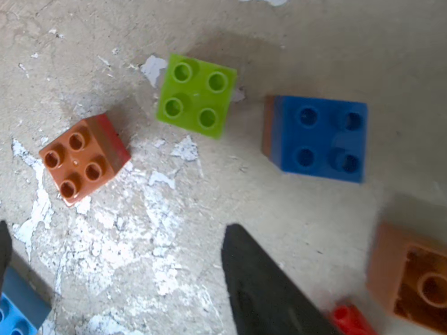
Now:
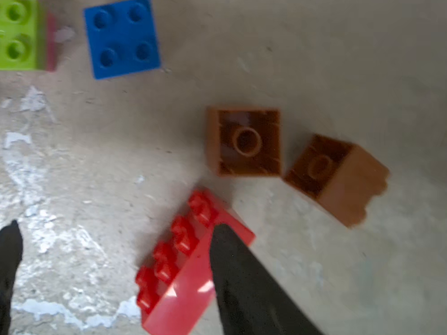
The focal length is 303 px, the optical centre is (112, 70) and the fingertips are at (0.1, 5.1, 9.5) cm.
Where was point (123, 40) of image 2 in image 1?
[329, 144]
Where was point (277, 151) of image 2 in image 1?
out of view
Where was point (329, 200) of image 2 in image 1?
out of view
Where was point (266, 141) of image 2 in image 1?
out of view
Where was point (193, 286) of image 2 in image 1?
out of view
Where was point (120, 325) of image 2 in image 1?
out of view
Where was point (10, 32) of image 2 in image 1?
[207, 99]
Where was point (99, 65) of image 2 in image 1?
[294, 162]
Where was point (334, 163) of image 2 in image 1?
out of view
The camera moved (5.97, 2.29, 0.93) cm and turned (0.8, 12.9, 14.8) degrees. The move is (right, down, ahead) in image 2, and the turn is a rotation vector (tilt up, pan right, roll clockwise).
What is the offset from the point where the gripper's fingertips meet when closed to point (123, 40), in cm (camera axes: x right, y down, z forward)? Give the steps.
Same point in image 1: (329, 144)
Lens distortion: small
Corrected for the turn = (329, 144) rotated by (-0.8, -12.9, -14.8) degrees = (250, 96)
Parallax in x = 250 - 123 = 127 px
Pixels from centre = 250 - 112 = 138 px
Depth = (focal length * move right - pixels from centre * move ahead) / parallax = (303 * 5.97 - 138 * 0.93) / 127 = (1808.91 - 128.34) / 127 = 1680.57 / 127 = 13.2 cm
Right of the camera = (x - centre x) * depth / focal length = (123 - 112) * 13.2 / 303 = 0.5 cm
Down from the camera = (y - centre y) * depth / focal length = (40 - 70) * 13.2 / 303 = -1.3 cm
From the fingertips = (right, down, depth) - fingertips = (0.5, -1.3, 13.2) - (0.1, 5.1, 9.5) = (0.4, -6.4, 3.7) cm
Between the fingers? no
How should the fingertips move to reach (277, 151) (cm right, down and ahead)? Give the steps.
Same point in image 1: out of view, so can't triangulate
Estimated depth ~ 14.7 cm
Right of the camera ~ 8.0 cm
Down from the camera ~ 3.7 cm
From the fingertips = (right, down, depth) - fingertips = (8.0, 3.7, 14.7) - (0.1, 5.1, 9.5) = (7.9, -1.4, 5.2) cm
Between the fingers? no
